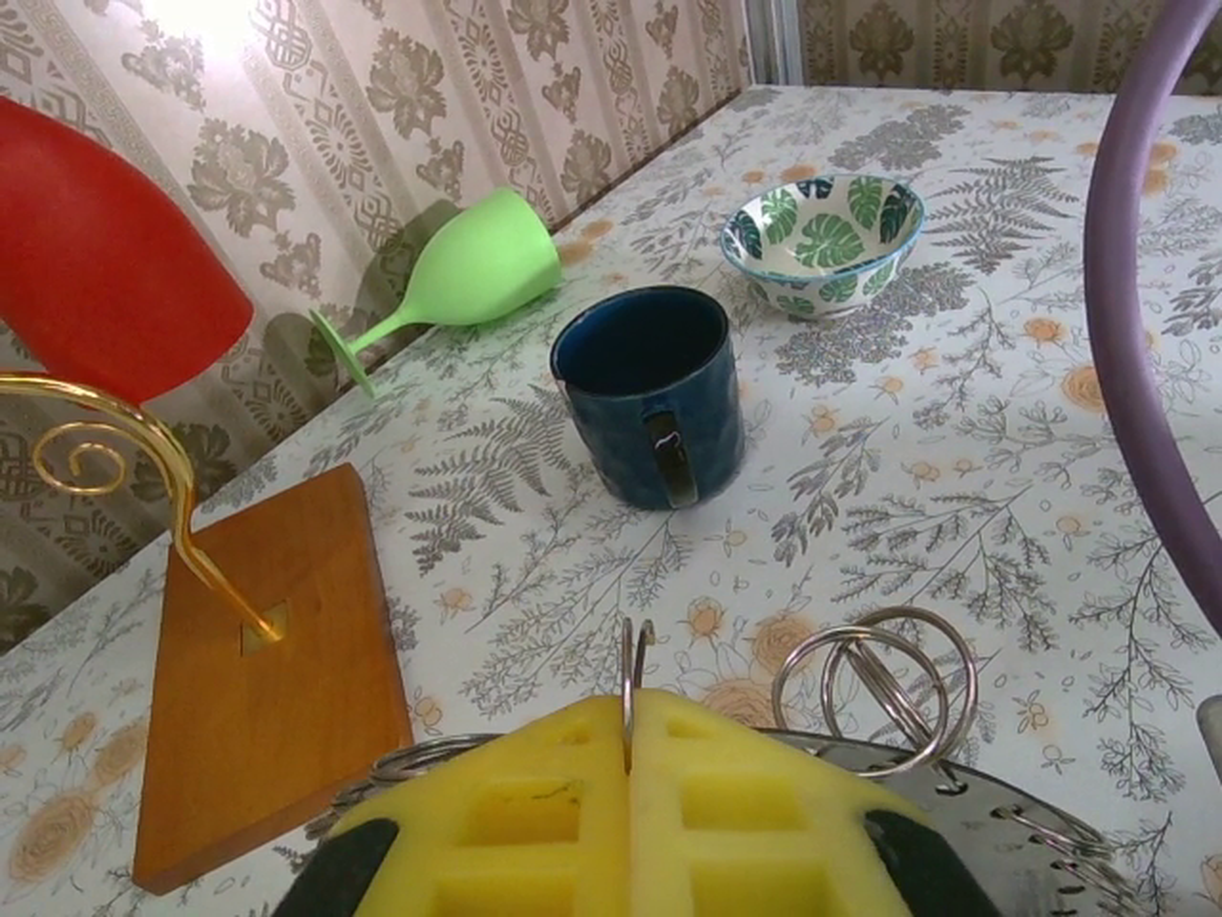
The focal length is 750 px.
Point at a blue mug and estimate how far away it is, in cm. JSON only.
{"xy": [642, 363], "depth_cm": 40.8}
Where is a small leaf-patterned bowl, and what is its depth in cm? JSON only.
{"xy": [821, 243], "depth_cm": 50.7}
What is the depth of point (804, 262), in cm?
50.7
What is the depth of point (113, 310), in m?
0.283
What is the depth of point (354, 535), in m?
0.420
